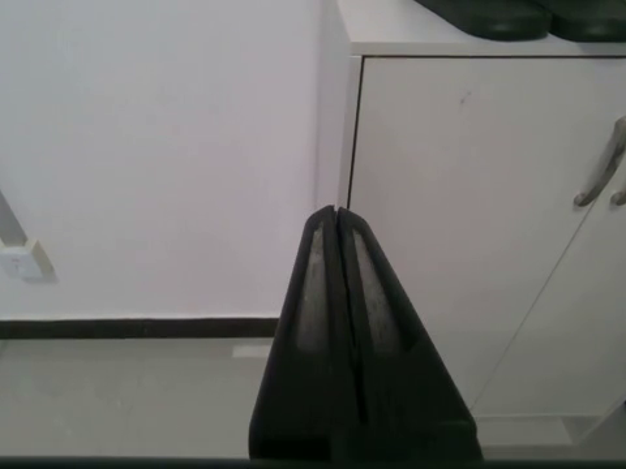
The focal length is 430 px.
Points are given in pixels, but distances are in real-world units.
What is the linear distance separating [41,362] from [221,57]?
0.637 metres

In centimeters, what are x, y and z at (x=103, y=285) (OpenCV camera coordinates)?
(-35.3, 8.7, 70.4)

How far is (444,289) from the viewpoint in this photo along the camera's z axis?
40.5 cm

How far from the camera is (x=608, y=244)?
1.245ft

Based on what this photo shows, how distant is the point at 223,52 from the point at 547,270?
405mm

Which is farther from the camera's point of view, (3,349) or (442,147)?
(3,349)

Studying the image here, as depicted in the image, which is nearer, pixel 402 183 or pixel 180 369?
pixel 402 183

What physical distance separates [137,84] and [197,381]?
1.638 feet

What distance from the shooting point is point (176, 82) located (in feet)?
1.628

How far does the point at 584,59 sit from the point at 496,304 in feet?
0.785

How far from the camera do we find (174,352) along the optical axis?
0.772 meters

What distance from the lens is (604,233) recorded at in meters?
0.370

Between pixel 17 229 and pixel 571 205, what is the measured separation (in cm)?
69.8

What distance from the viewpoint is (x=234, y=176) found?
1.892 feet

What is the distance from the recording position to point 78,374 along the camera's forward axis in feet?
2.410

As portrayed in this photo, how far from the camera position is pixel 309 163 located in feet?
1.864

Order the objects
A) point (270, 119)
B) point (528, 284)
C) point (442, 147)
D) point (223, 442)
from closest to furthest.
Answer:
point (442, 147) → point (528, 284) → point (270, 119) → point (223, 442)

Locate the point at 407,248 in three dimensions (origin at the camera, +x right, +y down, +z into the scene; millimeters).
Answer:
(80, 12, 363)

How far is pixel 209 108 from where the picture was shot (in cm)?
51.7

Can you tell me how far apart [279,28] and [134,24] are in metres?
0.156

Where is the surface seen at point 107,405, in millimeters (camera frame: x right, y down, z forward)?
(-348, 290, 703)

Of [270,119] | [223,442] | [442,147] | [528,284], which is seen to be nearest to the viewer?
[442,147]

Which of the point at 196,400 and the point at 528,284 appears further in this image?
the point at 196,400
